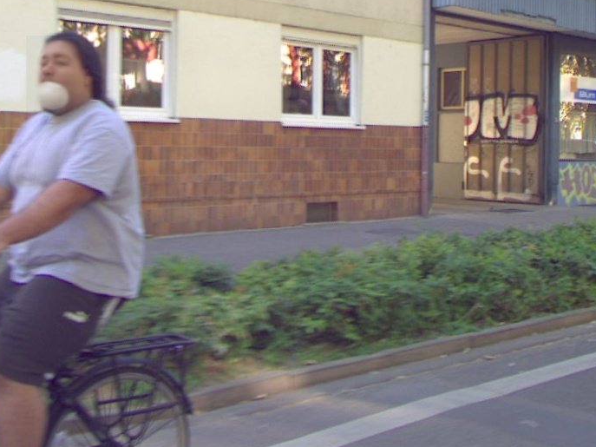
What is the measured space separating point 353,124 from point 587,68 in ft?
31.9

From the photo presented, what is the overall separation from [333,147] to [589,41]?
29.7 ft

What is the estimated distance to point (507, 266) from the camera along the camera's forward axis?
317 inches

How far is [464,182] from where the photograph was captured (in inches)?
843

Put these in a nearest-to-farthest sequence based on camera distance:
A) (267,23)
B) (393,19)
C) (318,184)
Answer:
(267,23), (318,184), (393,19)

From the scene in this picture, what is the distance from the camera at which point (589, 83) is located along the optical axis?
20485 mm

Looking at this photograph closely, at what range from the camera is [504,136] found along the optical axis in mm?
20375

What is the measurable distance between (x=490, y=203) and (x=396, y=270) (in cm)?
1185

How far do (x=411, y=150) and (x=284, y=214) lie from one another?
10.9 ft

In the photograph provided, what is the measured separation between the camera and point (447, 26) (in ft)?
62.8

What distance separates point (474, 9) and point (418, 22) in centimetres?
166

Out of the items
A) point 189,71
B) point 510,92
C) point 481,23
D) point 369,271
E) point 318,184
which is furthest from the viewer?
point 510,92

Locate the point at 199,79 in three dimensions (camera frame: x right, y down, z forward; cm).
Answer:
(-146, -205, 1258)

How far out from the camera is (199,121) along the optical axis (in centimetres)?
1259

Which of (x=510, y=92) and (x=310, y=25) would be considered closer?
(x=310, y=25)

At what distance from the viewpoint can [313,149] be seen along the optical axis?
46.9 ft

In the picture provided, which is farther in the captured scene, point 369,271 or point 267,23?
point 267,23

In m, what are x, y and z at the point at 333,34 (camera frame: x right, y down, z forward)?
(0.61, -3.12, 14.56)

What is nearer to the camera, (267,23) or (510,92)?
(267,23)

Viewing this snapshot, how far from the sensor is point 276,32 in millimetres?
13575

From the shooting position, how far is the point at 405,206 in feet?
52.6

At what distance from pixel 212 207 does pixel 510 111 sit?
9834 millimetres

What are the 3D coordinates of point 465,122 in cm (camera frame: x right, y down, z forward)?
(412, -240, 2133)
